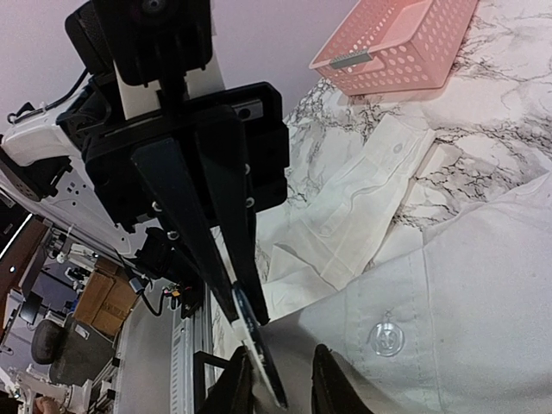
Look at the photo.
### Where's the pink basket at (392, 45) relative to the claw, left or right? Format: JSON
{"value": "right"}

### I need the approach-axis distance from the fingertips to the pink basket. I need it in centimeters. Format: JSON
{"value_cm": 25.1}

### State the up/down offset of the pink basket from the gripper's pointing line in the gripper's own frame. I need it in centimeters. Format: JSON Count up as positive.
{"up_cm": 13.1}

